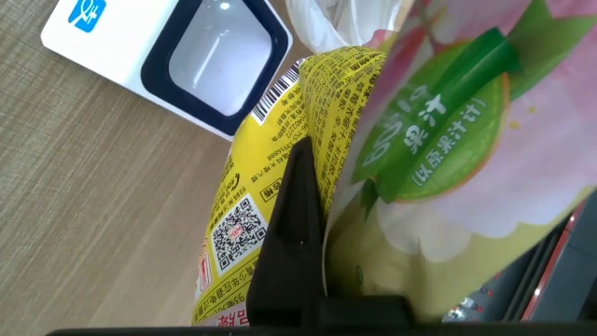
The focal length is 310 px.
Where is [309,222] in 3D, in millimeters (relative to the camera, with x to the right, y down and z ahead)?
(3, 15, 83)

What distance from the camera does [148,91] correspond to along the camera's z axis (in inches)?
7.64

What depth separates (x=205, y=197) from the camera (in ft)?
0.989

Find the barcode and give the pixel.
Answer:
(278,93)

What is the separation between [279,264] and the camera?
0.075m

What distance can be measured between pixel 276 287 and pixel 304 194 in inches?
1.15

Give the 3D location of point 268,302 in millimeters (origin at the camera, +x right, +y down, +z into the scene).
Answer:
(-7, 30, 67)

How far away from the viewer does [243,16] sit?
233mm

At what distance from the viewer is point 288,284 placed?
0.231ft

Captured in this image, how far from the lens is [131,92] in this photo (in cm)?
21.0

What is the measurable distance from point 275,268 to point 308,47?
267mm

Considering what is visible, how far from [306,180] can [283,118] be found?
0.037 metres

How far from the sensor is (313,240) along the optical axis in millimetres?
78

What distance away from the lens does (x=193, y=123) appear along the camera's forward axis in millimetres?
254

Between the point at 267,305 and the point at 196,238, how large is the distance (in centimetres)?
27.7

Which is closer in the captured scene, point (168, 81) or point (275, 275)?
point (275, 275)
